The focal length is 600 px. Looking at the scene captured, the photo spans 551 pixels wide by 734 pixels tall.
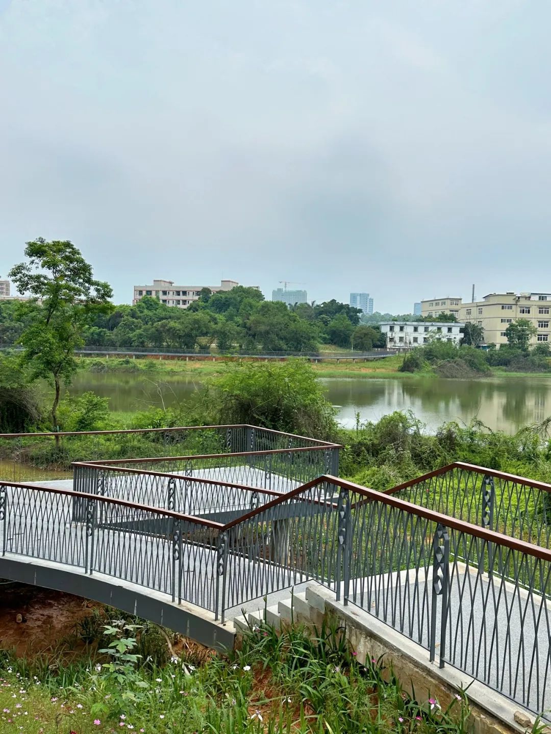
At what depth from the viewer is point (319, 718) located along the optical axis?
3.47 meters

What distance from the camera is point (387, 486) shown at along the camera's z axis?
13133mm

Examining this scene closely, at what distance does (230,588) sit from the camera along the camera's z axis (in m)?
5.44

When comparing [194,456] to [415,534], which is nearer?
[415,534]

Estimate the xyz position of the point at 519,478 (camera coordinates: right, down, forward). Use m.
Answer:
(2.14, 0.97, 5.27)

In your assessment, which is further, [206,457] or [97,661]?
[206,457]

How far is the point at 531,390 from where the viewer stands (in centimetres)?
4197

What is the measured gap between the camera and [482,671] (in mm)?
3557

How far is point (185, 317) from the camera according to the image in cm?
5566

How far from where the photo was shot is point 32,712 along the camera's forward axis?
4238 millimetres

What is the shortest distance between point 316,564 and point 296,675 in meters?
0.90

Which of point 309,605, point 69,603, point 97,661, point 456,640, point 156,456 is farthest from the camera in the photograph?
point 156,456

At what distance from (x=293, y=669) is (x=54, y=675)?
3022mm

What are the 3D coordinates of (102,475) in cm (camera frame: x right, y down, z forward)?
(-248, 155, 862)

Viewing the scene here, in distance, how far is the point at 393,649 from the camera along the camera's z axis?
3.77 m

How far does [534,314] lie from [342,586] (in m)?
82.2

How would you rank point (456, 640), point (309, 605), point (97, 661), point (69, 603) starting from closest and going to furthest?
point (456, 640) → point (309, 605) → point (97, 661) → point (69, 603)

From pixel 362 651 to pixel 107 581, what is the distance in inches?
129

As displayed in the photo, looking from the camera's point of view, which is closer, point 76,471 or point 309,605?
point 309,605

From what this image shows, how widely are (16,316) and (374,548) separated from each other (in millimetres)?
15539

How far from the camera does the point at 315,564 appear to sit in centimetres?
478

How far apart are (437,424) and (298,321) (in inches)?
1407

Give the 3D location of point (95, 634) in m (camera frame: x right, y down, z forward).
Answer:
(-2.03, 3.02, 6.81)
